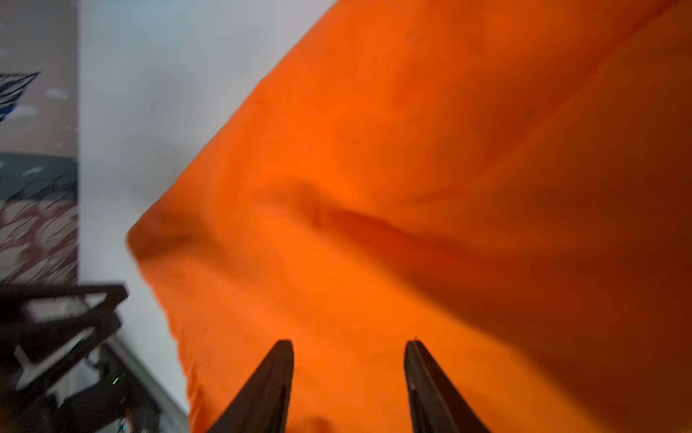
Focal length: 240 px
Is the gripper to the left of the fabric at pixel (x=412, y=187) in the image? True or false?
True.
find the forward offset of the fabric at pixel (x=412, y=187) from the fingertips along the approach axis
~67 mm.
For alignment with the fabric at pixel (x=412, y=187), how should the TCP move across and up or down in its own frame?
37 mm to the right and 39 mm up.
